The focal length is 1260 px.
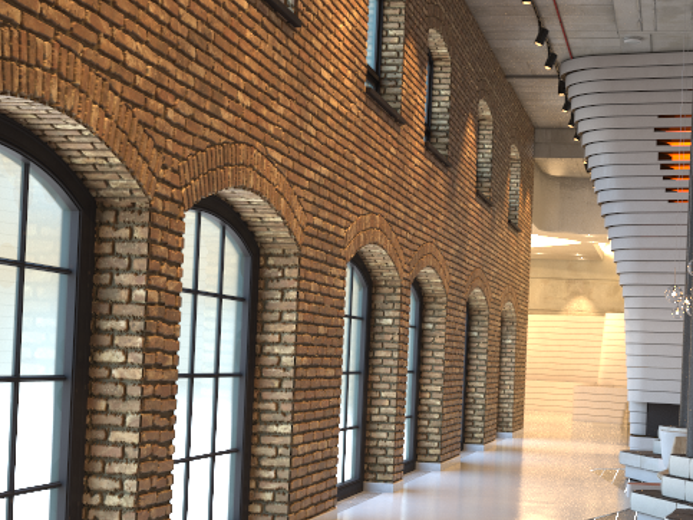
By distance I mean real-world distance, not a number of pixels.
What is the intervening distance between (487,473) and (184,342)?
8237 millimetres

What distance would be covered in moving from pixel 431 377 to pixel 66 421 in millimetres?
9667

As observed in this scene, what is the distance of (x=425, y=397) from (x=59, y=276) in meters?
9.79

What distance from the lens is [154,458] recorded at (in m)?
7.13

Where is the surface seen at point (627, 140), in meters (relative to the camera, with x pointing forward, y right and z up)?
(19.12, 4.27, 1.81)

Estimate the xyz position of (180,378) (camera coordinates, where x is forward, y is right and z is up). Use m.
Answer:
(8.44, -1.10, -0.79)

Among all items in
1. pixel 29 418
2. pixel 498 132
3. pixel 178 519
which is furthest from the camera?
pixel 498 132

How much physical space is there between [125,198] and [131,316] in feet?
2.10

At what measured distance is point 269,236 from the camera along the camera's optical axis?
9614 mm

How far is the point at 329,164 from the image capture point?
34.4ft

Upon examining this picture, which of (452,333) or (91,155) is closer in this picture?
(91,155)

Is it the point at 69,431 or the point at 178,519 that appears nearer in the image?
the point at 69,431

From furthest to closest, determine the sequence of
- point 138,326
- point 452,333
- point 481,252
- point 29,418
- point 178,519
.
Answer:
point 481,252
point 452,333
point 178,519
point 138,326
point 29,418

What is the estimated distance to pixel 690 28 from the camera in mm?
16937

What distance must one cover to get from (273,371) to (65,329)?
3042mm

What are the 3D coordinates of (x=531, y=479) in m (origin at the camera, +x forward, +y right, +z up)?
(15.36, 2.28, -2.70)

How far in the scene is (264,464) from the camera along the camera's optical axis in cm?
967

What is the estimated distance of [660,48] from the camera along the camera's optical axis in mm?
18619

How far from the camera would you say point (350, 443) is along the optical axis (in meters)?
13.0

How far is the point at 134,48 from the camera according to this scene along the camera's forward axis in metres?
6.75

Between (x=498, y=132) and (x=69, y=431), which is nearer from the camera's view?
(x=69, y=431)

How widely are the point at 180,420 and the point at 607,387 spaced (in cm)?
2436

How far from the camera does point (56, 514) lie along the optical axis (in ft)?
22.3
